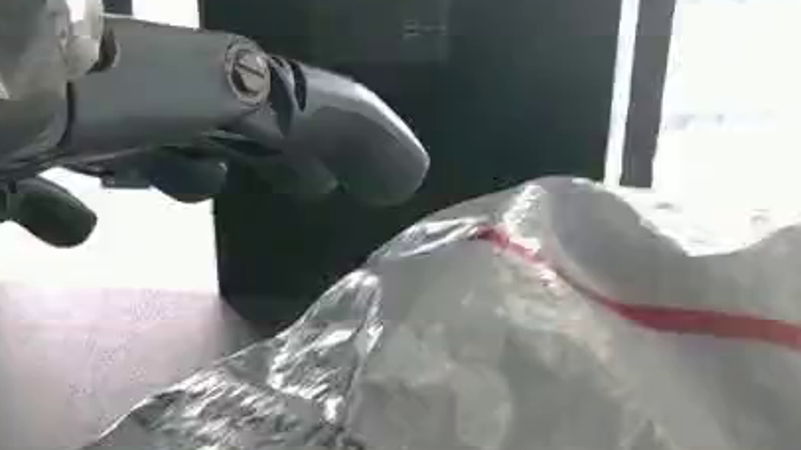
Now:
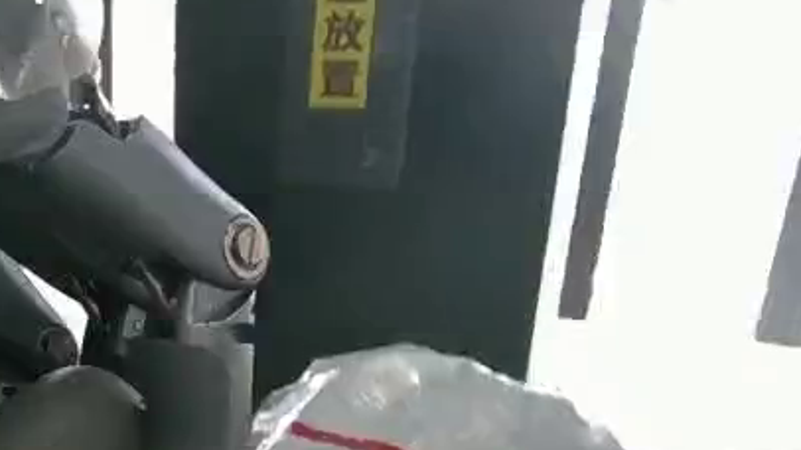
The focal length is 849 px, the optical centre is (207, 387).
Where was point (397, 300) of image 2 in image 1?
[456, 178]
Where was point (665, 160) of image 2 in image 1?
[727, 21]
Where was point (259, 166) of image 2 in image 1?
[293, 55]
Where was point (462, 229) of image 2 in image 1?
[520, 90]
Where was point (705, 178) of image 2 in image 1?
[772, 34]
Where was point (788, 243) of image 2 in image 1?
out of view
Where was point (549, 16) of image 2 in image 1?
out of view
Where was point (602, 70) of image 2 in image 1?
out of view
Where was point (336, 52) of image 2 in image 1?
out of view
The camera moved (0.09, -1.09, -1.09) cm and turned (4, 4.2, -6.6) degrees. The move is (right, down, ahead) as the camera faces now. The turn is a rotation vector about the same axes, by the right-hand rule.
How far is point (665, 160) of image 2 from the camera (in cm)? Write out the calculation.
Same point in image 1: (727, 21)
Lens distortion: small
Without the rotation = (727, 21) rotated by (-4, -4.2, 6.6) degrees = (666, 157)
Parallax in y = 157 - 160 = -3 px, too small to triangulate
Depth by eye ≈ 217.3 cm
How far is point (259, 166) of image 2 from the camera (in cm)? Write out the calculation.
Same point in image 1: (293, 55)
Lens distortion: small
Without the rotation = (293, 55) rotated by (-4, -4.2, 6.6) degrees = (262, 131)
Parallax in y = 131 - 166 = -35 px
Pixels from centre = 131 - 387 = -256 px
Depth = (focal length × move down - pixels from centre × move ahead) / parallax = (849 × (-1.09) - (-256) × (-1.09)) / (-35) = (-925.41 - 279.04) / (-35) = -1204.45 / (-35) = 34.4 cm
